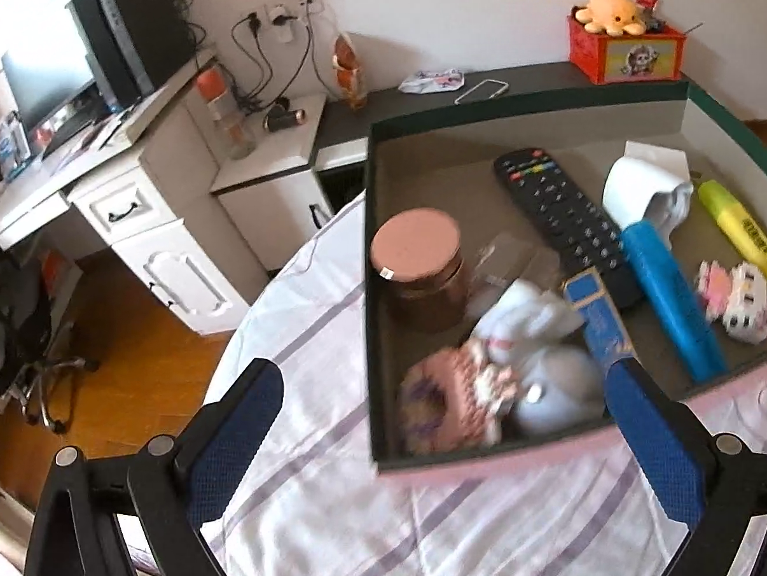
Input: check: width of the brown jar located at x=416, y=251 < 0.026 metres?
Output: No.
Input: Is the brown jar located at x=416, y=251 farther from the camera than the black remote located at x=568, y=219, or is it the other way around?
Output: black remote
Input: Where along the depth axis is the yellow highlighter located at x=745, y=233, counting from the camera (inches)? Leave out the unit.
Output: 8.0
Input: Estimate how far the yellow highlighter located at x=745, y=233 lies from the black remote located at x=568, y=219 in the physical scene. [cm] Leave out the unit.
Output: 12.7
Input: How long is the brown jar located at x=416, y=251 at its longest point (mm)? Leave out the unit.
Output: 65
